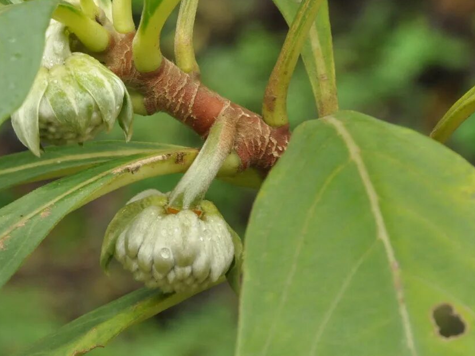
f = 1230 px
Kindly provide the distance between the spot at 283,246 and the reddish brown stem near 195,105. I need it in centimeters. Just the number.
5.8

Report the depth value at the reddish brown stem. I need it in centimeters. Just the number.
27.0

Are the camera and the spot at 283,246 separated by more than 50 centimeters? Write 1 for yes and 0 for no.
0

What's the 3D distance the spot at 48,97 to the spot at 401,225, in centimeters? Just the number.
7.0

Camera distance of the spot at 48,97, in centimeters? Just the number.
24.0

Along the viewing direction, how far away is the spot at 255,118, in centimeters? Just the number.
27.2

